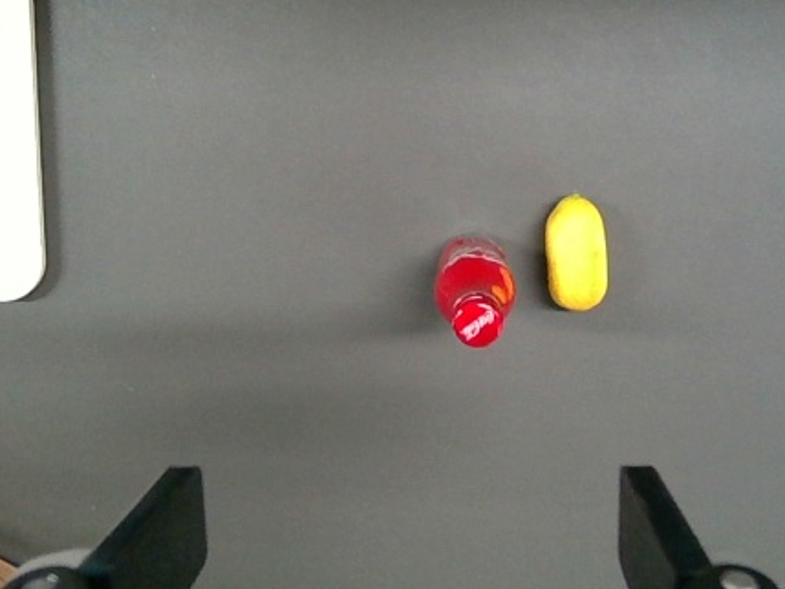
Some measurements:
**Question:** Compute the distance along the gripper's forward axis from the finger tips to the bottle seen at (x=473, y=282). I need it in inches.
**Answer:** Roughly 10.5 in.

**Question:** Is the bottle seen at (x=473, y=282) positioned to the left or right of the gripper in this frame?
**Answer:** Right.

